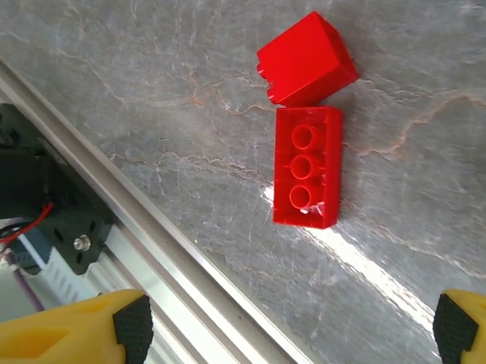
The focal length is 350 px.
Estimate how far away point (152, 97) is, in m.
0.269
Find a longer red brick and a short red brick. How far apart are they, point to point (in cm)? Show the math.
Longer red brick: at (307, 169), depth ≈ 19.1 cm
Short red brick: at (310, 59), depth ≈ 17.2 cm
Gap in the image plane ≈ 5.4 cm
Depth gap = 19.1 - 17.2 = 1.9 cm
Straight-line distance = √(gap in the image plane² + depth gap²) = √(5.4² + 1.9²) = 5.7 cm
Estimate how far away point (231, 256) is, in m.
0.238
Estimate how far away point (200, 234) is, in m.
0.250
